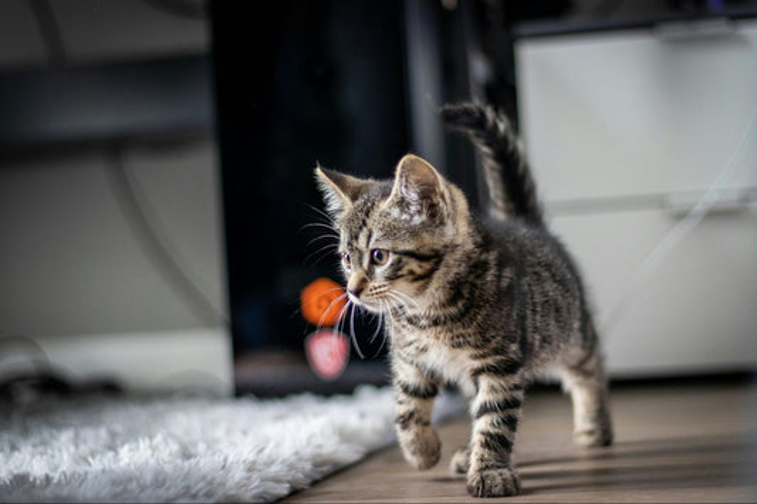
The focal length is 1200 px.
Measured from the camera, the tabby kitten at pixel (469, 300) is 25.0 inches away.
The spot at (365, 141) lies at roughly 35.7 inches from the camera.
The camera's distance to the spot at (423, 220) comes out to 24.9 inches.
